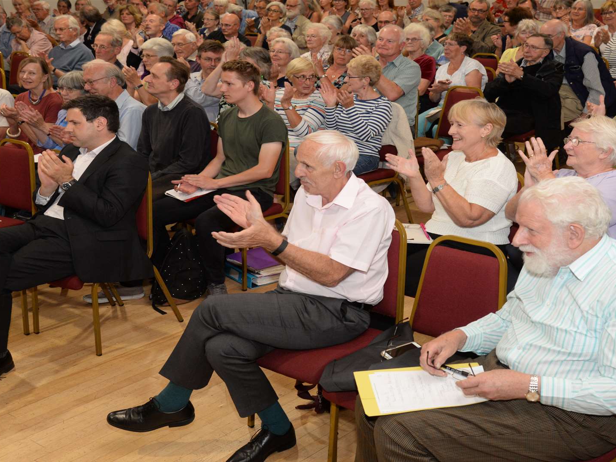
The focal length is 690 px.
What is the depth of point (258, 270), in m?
4.012
